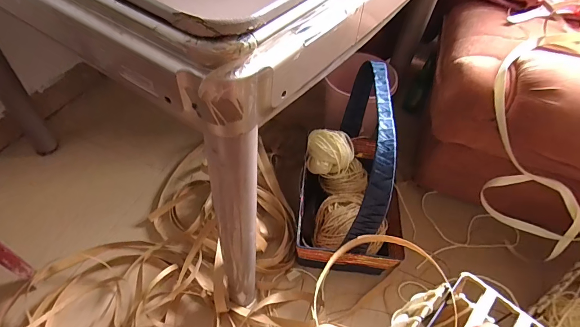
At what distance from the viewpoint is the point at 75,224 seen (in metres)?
1.017

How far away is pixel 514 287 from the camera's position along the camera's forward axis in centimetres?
106.3

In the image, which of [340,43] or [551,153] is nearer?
[340,43]

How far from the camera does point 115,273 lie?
91.1 centimetres

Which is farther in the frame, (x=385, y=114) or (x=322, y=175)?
(x=322, y=175)

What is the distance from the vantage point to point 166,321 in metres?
0.842

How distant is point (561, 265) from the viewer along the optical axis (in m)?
0.953

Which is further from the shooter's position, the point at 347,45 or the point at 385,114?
the point at 385,114

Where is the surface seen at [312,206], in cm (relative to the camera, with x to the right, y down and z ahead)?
(6.8, 13.1, 104.6)

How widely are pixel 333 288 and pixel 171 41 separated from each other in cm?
79.6

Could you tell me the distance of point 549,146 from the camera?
0.754 m

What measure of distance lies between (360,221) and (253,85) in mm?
452

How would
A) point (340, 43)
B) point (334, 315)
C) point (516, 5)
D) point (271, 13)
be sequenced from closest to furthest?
point (271, 13) → point (340, 43) → point (334, 315) → point (516, 5)

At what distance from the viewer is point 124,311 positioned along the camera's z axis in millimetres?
854

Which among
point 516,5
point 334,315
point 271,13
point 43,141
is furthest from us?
point 43,141

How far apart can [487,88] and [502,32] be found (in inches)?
10.88

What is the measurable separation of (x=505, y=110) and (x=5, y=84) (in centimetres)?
136.1

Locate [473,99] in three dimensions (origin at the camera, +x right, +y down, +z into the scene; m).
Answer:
(0.425, -0.148, 0.795)

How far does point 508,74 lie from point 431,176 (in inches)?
17.65

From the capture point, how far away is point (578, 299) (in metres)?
0.864

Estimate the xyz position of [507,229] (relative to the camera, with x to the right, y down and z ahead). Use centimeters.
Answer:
(68.9, 20.9, 108.7)

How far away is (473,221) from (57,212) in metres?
1.299

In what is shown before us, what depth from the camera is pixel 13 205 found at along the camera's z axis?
1.025 meters
